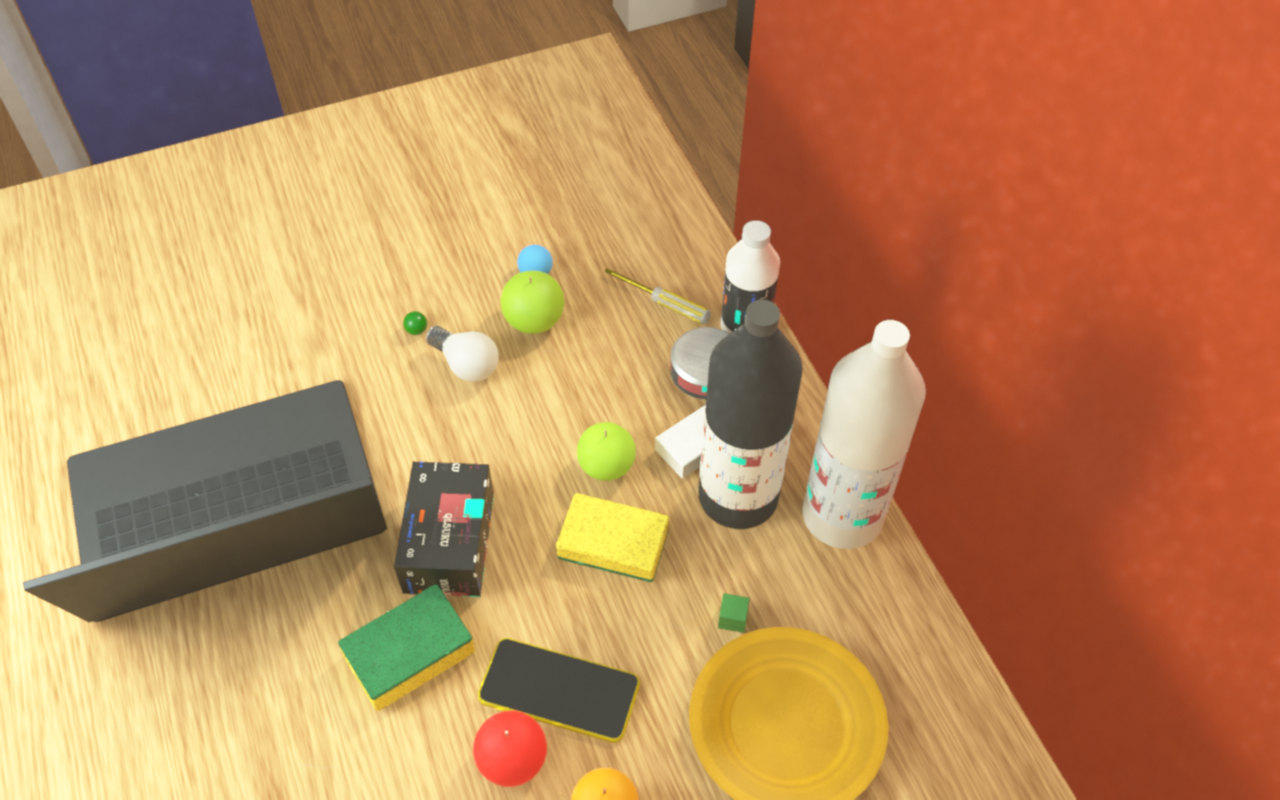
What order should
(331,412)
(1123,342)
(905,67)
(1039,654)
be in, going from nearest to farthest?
(1123,342) < (331,412) < (905,67) < (1039,654)

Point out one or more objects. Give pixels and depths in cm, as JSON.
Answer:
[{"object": "screwdriver", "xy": [670, 300], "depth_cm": 150.8}, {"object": "sponge", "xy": [613, 537], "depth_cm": 130.9}]

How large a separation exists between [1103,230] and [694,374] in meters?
0.456

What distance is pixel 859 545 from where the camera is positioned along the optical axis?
4.375 feet

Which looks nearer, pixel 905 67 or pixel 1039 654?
pixel 905 67

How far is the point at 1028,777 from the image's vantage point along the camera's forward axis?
119.5 cm

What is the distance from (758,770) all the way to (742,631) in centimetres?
14.3

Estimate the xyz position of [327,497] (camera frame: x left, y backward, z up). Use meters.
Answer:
(0.285, -1.149, -0.089)

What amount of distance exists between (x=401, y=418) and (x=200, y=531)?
1.117 ft

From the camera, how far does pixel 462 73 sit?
176.9 cm

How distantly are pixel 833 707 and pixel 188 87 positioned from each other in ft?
6.562

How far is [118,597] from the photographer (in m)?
1.221

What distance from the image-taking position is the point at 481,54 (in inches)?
119.59

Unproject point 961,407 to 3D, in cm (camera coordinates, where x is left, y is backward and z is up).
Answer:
(-42.8, -168.0, -1.0)

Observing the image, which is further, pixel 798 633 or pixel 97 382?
pixel 97 382

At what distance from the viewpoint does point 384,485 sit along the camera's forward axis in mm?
1378

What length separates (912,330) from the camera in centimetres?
174.6

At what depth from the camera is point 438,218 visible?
160.8 cm
